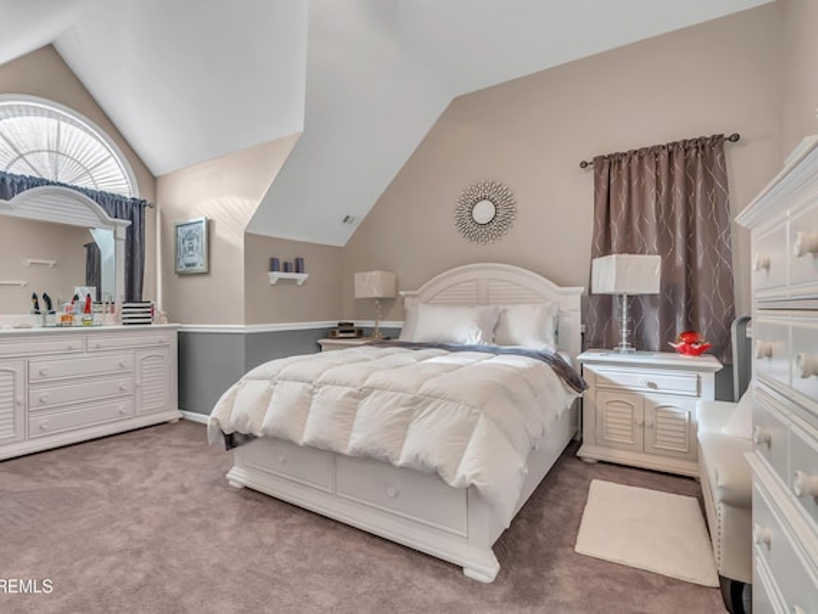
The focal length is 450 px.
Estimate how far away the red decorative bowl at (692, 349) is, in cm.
287.6
